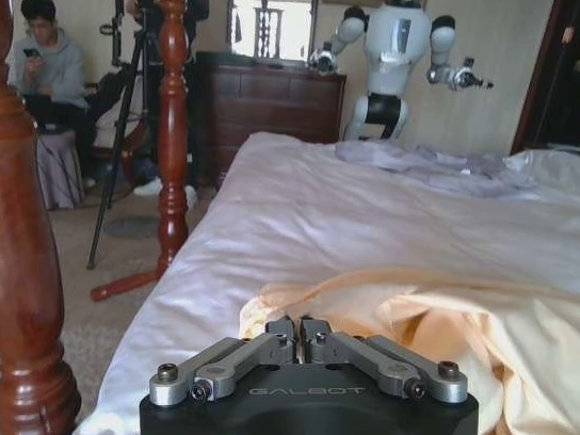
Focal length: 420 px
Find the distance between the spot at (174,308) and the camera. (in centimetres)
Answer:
About 50.3 cm
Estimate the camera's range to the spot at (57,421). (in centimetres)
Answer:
About 53.4 cm
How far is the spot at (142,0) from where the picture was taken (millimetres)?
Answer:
About 1834 mm
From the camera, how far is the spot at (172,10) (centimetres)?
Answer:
About 121.3 cm
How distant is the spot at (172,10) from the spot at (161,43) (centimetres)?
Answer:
About 9.8 cm
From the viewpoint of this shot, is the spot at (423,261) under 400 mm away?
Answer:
Nope
